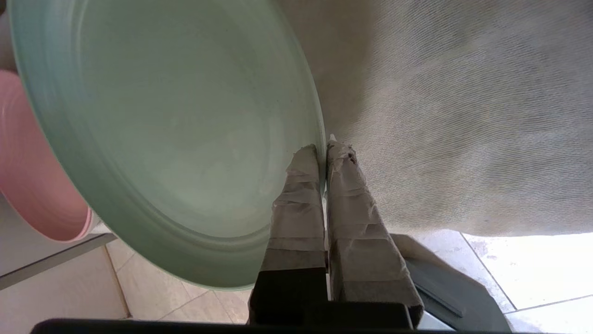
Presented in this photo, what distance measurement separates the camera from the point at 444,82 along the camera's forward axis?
0.12 m

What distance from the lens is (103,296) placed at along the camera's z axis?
59.86 inches

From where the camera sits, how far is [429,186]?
147mm

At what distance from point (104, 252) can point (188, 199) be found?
1.68 m

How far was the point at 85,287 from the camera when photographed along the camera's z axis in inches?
57.73

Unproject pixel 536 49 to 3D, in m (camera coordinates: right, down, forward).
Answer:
(0.080, -0.039, 0.098)

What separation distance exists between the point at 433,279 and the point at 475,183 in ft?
1.38

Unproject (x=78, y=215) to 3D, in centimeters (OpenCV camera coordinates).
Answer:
(-27.4, 6.1, 36.6)

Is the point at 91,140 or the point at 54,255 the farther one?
the point at 54,255

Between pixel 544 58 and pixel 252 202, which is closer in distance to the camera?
pixel 544 58

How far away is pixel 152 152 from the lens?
0.21m

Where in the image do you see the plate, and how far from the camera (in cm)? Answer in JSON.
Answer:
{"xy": [176, 134], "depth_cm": 20.3}

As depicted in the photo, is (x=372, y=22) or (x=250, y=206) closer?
(x=372, y=22)

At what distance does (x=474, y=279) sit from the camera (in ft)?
1.91

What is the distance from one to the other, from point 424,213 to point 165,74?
0.17 m

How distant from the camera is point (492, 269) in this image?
56.1cm

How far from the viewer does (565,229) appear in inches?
5.17
